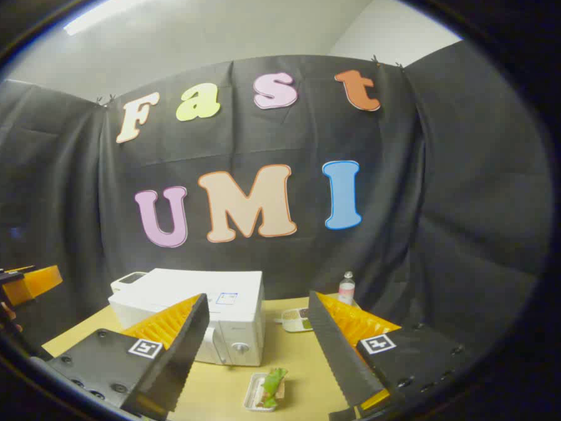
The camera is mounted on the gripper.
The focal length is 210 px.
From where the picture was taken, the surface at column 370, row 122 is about seven hundred fifty-six millimetres away.
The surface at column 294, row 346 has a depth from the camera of four hundred ninety-four millimetres.
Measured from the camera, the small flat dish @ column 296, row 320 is six hundred thirty-four millimetres away.
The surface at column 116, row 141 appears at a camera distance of six hundred ninety-five millimetres.
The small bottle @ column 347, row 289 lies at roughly six hundred forty-nine millimetres from the camera.
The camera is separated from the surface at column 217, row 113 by seven hundred thirty-four millimetres.
